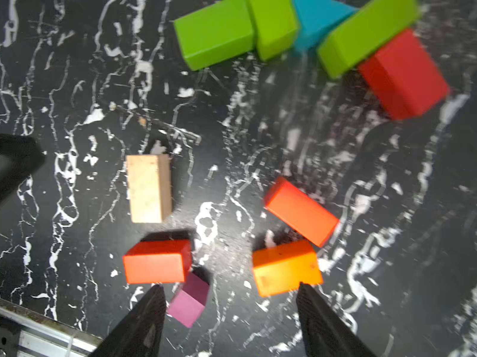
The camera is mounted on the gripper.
depth to the purple cube at (187, 298) (inches) = 8
physical length of the red brick at (404, 74) (inches) = 2
farther from camera (the teal triangle at (317, 21) vs the orange brick at (286, 268)) = orange brick
depth at the red brick at (404, 74) (inches) = 6
